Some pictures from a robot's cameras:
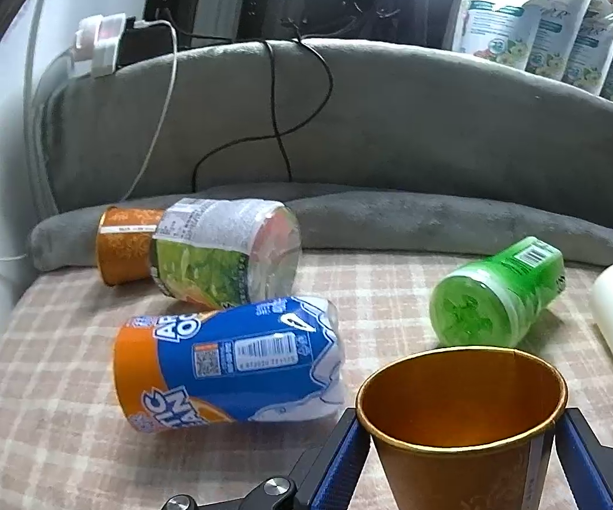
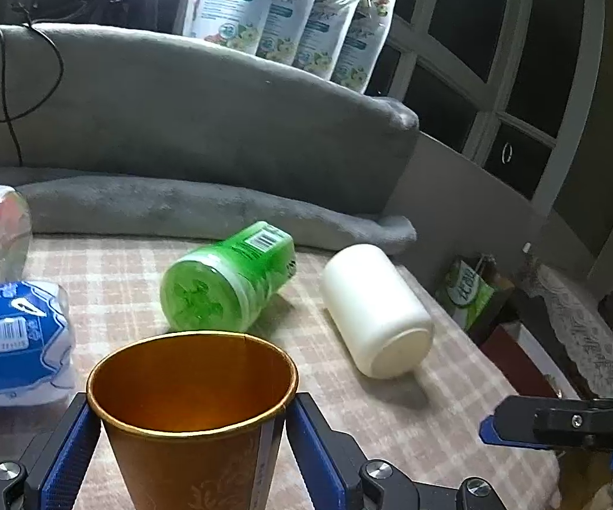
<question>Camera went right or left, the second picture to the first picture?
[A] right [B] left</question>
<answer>[B] left</answer>
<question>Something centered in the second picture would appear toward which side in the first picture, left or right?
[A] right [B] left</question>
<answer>[A] right</answer>
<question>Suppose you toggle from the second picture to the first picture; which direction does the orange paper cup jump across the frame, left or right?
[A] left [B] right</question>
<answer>[B] right</answer>
